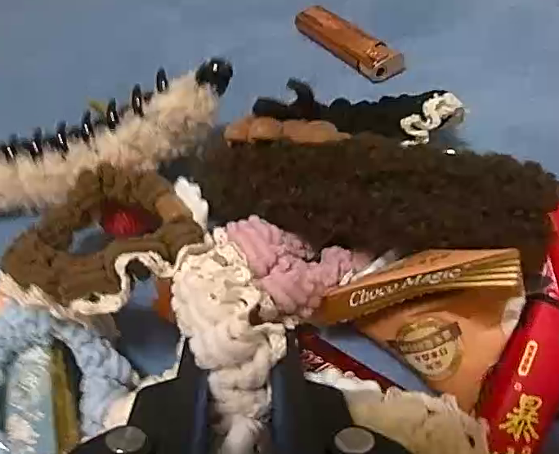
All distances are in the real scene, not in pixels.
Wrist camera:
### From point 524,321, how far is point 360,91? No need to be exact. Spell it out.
fifteen centimetres

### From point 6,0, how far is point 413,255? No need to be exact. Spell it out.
fifty-one centimetres

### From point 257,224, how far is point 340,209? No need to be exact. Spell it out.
two centimetres

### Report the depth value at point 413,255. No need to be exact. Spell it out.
thirteen centimetres

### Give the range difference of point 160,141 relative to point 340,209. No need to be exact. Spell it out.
five centimetres

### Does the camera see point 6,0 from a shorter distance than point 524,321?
no

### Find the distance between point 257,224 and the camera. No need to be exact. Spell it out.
fourteen centimetres

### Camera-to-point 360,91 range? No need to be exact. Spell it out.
twenty-three centimetres

